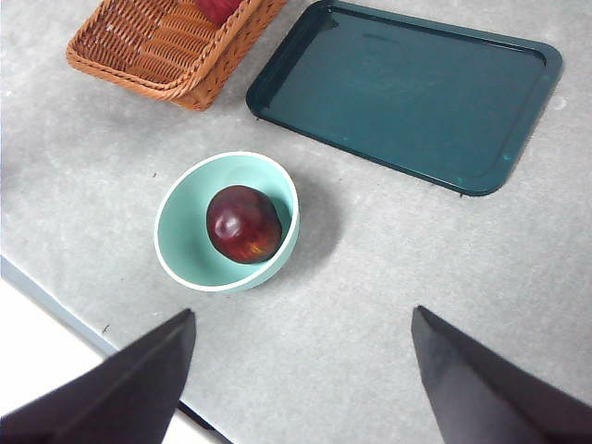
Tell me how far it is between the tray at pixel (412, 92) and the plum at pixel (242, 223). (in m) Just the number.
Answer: 0.206
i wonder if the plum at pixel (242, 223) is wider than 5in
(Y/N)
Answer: N
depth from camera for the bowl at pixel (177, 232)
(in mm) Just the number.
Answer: 352
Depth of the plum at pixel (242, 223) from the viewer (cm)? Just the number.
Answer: 32.0
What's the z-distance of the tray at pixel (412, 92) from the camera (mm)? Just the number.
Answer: 394
